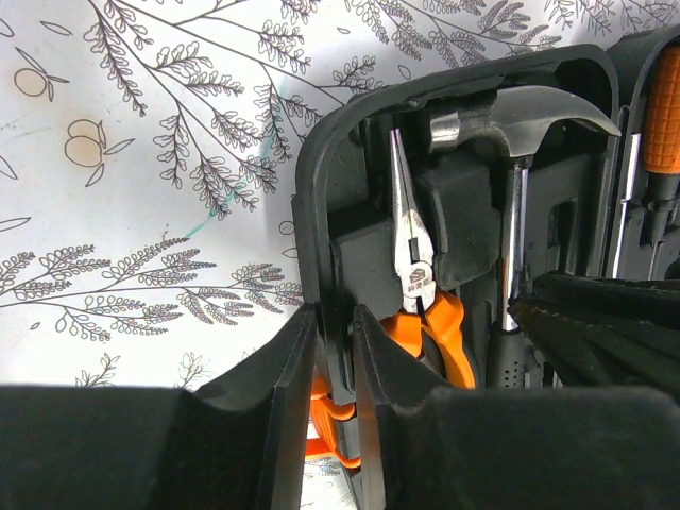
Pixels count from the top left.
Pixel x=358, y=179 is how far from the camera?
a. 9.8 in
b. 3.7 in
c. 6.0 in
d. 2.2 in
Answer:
c
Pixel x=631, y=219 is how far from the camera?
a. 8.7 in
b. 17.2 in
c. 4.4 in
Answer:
a
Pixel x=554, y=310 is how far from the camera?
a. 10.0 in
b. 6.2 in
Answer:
b
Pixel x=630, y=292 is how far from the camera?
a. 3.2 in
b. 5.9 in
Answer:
b
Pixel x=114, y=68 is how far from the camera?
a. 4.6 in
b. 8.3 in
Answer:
a
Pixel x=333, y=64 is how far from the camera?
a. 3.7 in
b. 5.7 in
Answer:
b
